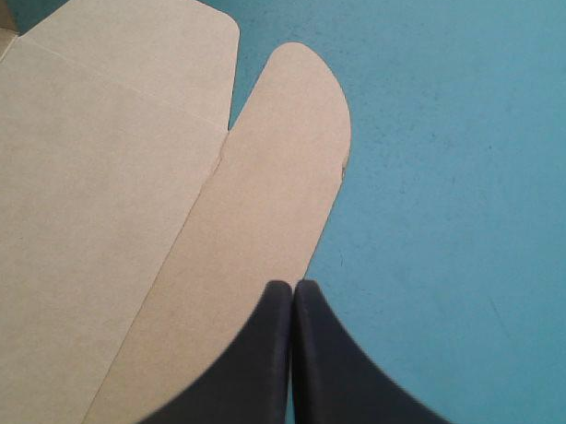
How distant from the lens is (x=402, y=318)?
338 millimetres

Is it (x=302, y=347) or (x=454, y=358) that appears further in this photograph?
(x=454, y=358)

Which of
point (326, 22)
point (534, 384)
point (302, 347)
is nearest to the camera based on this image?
point (302, 347)

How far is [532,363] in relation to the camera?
1.095 ft

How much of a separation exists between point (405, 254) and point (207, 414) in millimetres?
303

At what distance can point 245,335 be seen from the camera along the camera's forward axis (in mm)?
89

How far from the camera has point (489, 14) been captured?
40.1 cm

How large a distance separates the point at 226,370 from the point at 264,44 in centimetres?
35.1

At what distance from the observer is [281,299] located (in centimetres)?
10.6

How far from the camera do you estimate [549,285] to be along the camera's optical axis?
0.347 meters

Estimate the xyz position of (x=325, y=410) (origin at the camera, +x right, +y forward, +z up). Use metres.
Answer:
(0.006, 0.066, -0.028)

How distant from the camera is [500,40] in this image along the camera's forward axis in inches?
15.57

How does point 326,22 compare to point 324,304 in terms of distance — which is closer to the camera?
point 324,304

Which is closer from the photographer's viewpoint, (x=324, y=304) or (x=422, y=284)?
(x=324, y=304)

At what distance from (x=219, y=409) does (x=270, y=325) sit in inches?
1.14

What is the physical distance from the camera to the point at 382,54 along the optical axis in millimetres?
389

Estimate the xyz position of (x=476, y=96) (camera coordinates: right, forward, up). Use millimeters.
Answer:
(163, 382, 98)

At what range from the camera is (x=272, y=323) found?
0.095 m

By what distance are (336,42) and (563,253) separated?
9.79 inches

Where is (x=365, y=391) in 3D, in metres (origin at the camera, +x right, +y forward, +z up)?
(0.013, 0.072, -0.028)

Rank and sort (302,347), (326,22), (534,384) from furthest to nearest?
1. (326,22)
2. (534,384)
3. (302,347)

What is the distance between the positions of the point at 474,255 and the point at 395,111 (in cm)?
13.0

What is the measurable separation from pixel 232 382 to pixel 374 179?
30.4cm
